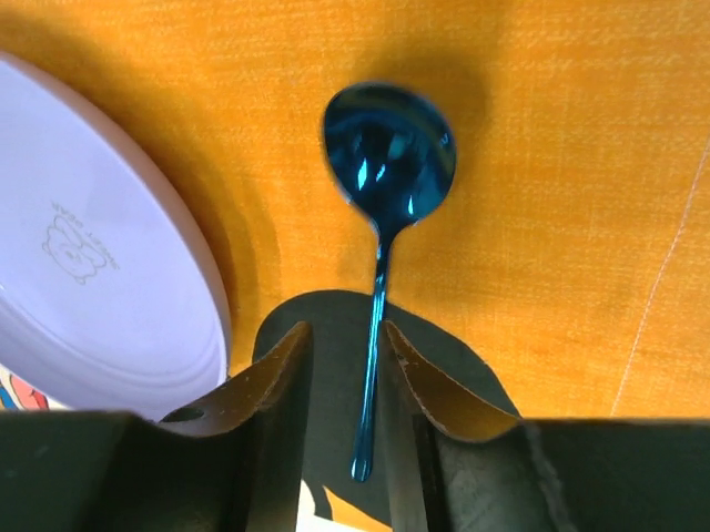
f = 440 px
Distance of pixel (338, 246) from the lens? I'd say 6.3 inches.
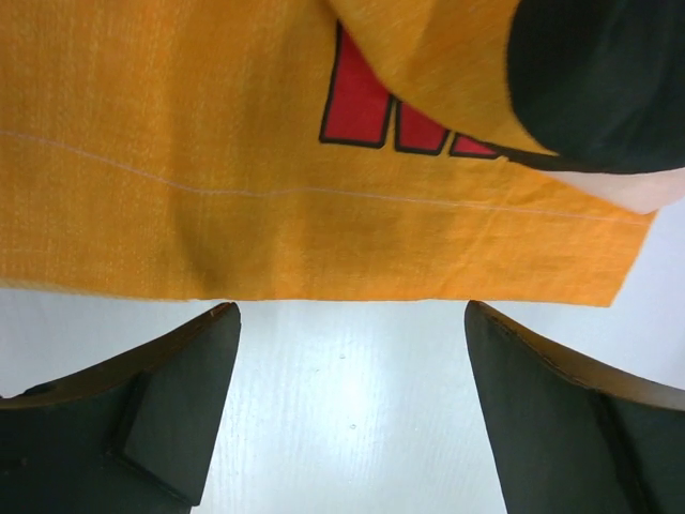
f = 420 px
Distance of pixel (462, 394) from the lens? I'd say 9.1 inches.
